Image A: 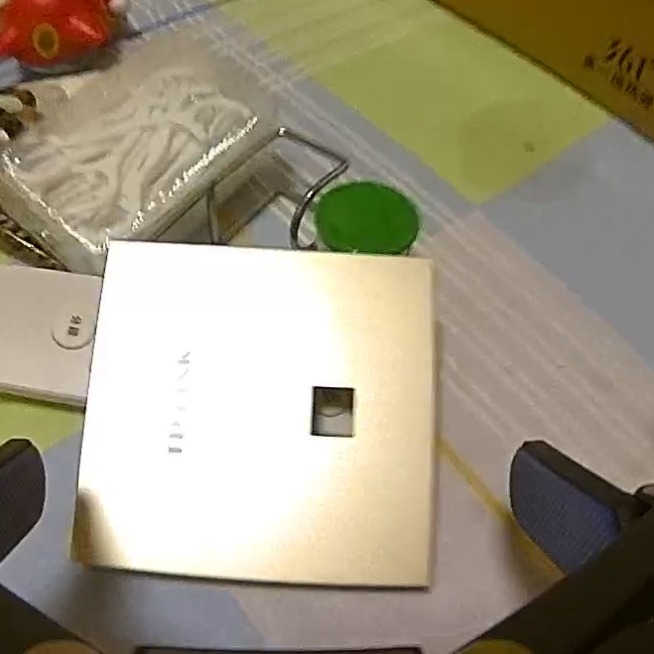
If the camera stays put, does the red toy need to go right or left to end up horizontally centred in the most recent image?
right
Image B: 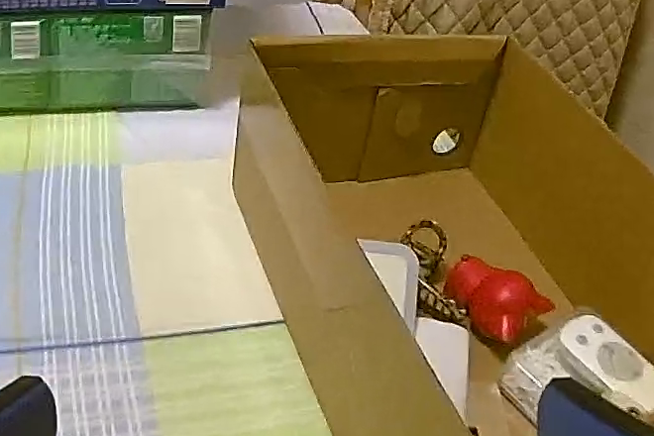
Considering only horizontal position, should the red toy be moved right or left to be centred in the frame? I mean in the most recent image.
left
